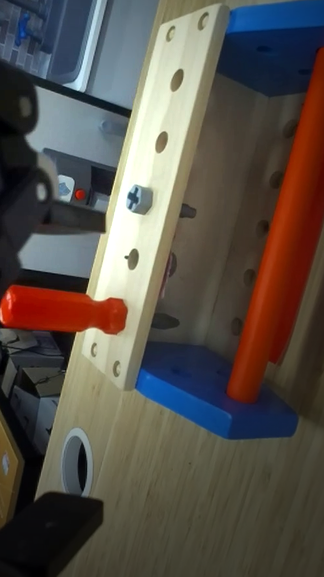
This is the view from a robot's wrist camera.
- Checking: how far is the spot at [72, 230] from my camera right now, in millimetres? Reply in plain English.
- I'd estimate 135 mm.
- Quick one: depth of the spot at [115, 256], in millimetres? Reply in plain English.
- Close to 349 mm.
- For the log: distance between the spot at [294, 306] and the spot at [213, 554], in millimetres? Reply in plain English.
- Straight line: 212 mm.
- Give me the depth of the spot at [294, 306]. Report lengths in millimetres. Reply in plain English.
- 363 mm or so.
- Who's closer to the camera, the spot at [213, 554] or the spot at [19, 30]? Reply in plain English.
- Closer: the spot at [213, 554]
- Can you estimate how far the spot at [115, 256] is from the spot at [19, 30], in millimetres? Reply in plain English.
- Around 769 mm, point to point.
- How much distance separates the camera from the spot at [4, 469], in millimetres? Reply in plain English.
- 1193 mm.
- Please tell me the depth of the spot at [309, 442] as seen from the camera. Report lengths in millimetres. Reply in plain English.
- Roughly 341 mm.
